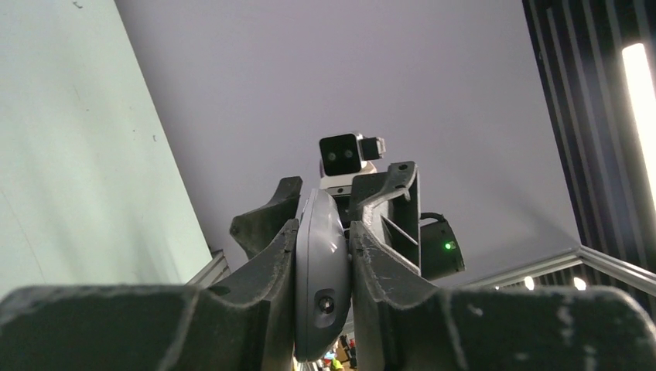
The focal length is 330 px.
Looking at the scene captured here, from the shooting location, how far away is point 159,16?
32.42 inches

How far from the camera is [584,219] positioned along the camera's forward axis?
2.256 metres

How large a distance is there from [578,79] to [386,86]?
186.0 cm

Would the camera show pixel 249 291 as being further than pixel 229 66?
No

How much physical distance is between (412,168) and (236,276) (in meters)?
0.219

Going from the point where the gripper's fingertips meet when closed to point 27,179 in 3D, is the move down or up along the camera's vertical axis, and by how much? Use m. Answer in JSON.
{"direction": "up", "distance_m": 0.027}

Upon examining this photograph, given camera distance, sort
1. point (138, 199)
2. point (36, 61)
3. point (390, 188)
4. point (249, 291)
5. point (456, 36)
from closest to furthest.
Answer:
point (249, 291) < point (390, 188) < point (36, 61) < point (138, 199) < point (456, 36)

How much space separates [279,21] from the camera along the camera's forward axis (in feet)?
2.703

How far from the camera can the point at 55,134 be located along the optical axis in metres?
0.471

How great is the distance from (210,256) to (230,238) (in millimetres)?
76

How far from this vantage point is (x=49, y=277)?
0.396 metres

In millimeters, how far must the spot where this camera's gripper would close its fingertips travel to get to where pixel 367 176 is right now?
171

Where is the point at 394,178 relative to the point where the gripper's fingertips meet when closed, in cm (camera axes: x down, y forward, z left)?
(-2.5, 12.4, -5.4)

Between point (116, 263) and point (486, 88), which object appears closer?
point (116, 263)

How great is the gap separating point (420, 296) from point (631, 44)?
239.4cm

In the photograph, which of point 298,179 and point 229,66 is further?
point 229,66

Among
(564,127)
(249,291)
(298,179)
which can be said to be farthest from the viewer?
(564,127)

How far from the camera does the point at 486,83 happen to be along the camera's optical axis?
2.719 feet

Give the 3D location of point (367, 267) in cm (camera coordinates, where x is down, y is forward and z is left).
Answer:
(2.3, 9.2, -1.0)

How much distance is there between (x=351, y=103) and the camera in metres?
0.841

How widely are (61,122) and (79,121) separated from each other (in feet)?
0.120

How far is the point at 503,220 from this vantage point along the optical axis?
2.837 ft

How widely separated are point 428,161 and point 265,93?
45.1 cm

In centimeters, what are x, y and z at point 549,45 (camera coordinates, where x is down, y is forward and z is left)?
(-91.3, 214.6, -142.7)

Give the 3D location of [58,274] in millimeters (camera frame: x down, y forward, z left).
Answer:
(110, 408, 337)

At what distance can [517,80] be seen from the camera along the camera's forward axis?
827mm

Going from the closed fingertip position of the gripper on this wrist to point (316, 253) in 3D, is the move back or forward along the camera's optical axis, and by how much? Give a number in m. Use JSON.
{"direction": "back", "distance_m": 0.040}
